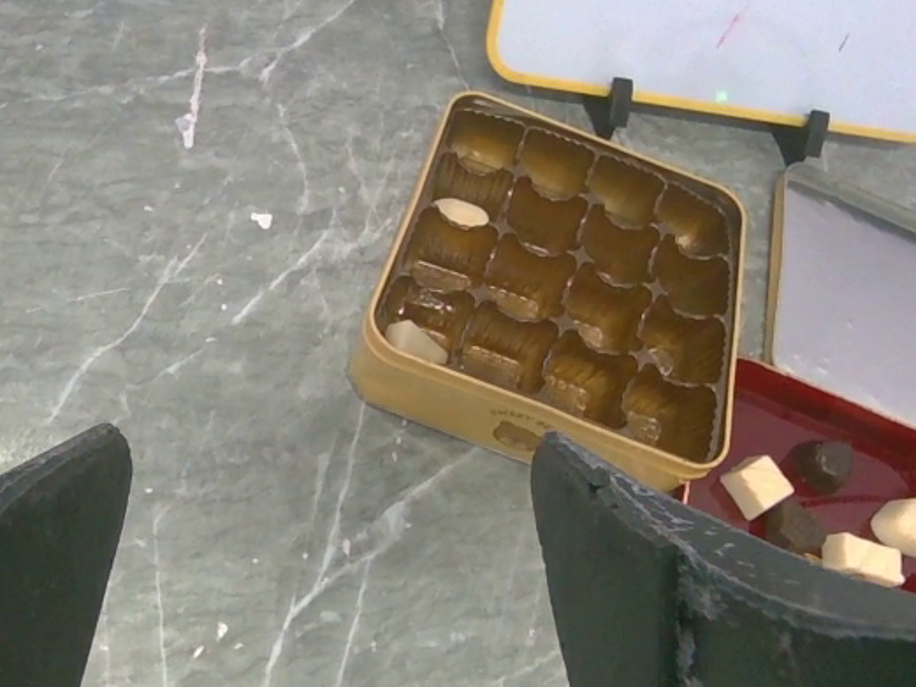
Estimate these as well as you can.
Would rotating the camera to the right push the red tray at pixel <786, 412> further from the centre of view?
no
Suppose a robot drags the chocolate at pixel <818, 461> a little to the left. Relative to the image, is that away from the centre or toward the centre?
toward the centre
